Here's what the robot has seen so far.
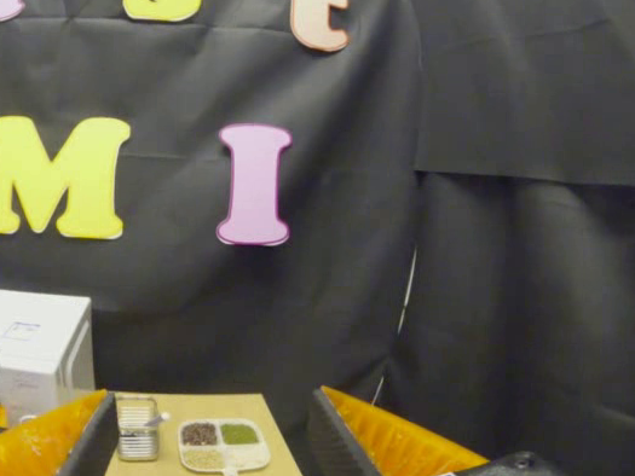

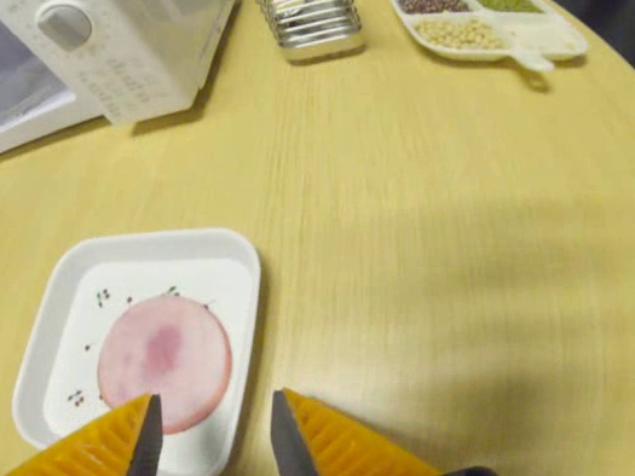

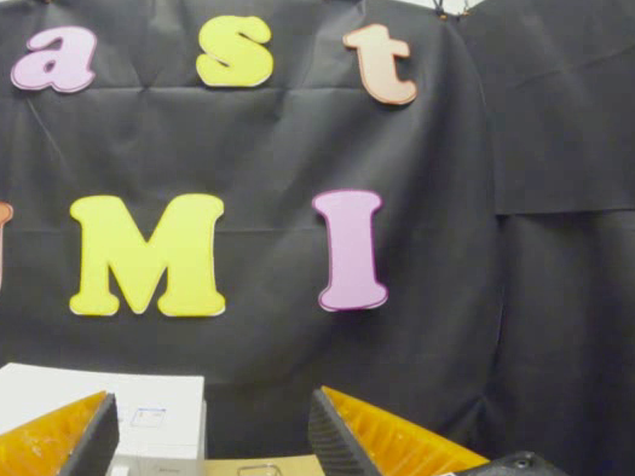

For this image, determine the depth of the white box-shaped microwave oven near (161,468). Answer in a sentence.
The white box-shaped microwave oven near (161,468) lies at roughly 39.0 cm from the camera.
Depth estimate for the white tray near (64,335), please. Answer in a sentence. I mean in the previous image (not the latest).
The distance between the camera and the white tray near (64,335) comes out to 18.2 cm.
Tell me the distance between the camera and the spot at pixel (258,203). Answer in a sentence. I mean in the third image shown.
From where the picture was taken, the spot at pixel (258,203) is about 91.7 cm away.
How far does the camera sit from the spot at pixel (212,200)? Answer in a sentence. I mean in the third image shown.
Looking through the camera, the spot at pixel (212,200) is about 88.7 cm away.
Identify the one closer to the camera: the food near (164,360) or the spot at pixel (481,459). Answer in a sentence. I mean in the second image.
In the depth comparison of the food near (164,360) and the spot at pixel (481,459), the closer one is the spot at pixel (481,459).
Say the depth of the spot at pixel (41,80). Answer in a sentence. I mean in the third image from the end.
The estimated depth of the spot at pixel (41,80) from the camera is 66.2 cm.
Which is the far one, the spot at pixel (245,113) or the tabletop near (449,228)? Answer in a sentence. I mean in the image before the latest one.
Of the spot at pixel (245,113) and the tabletop near (449,228), the one sitting further away is the spot at pixel (245,113).
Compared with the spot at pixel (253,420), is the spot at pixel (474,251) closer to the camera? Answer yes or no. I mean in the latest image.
no
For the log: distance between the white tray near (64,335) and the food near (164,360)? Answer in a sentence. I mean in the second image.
The estimated distance from the food near (164,360) to the white tray near (64,335) is 7.8 cm.
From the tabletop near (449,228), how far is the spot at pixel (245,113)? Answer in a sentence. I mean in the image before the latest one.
A string stretched from the tabletop near (449,228) to the spot at pixel (245,113) would measure 16.1 cm.
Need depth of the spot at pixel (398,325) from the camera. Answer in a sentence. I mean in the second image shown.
Relative to the camera, the spot at pixel (398,325) sits at a depth of 16.0 cm.
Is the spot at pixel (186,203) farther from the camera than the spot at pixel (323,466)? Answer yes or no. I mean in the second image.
yes
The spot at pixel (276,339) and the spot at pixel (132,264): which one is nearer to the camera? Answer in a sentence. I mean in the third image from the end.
In the comparison between the spot at pixel (276,339) and the spot at pixel (132,264), the closer to the camera is the spot at pixel (132,264).
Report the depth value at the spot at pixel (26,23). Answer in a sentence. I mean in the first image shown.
The spot at pixel (26,23) has a depth from the camera of 61.7 cm.
